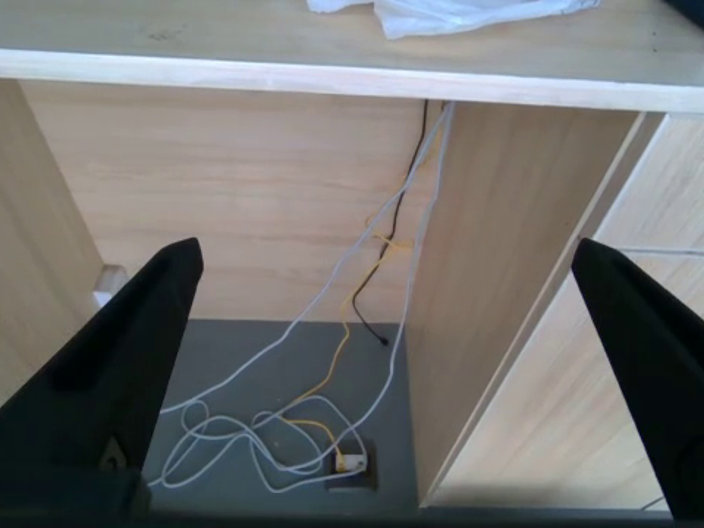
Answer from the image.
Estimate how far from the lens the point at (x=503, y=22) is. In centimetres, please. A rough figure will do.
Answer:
Around 35 centimetres.
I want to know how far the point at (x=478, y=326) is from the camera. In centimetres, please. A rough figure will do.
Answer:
About 68 centimetres.
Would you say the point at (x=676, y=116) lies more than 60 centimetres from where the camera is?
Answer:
no
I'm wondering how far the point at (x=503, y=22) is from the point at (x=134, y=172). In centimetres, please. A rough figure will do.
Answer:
Roughly 82 centimetres in a straight line.
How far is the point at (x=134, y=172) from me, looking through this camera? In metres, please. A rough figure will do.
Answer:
Its depth is about 0.97 metres.
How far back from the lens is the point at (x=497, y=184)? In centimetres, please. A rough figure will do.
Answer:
Roughly 63 centimetres from the viewpoint.
